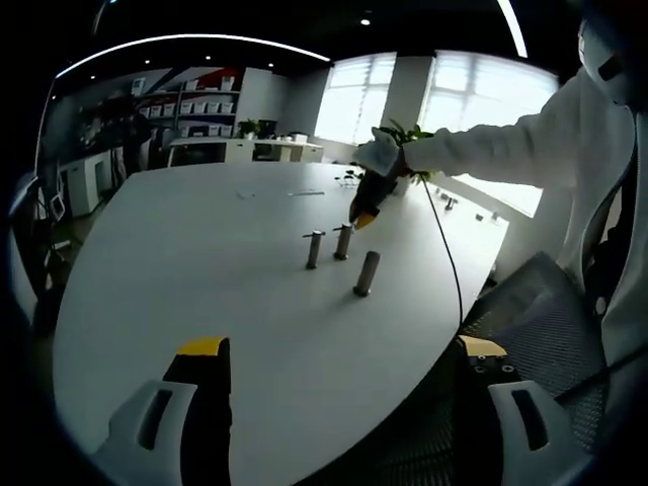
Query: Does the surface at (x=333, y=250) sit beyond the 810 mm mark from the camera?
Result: No
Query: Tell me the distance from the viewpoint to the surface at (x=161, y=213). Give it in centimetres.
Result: Roughly 37.8 cm.
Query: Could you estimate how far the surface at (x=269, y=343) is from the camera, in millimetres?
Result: 204 mm.
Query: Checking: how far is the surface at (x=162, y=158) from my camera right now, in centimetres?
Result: Looks like 291.9 cm.
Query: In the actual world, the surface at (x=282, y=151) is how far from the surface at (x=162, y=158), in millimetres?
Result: approx 2562 mm
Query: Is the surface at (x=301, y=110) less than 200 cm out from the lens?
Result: No
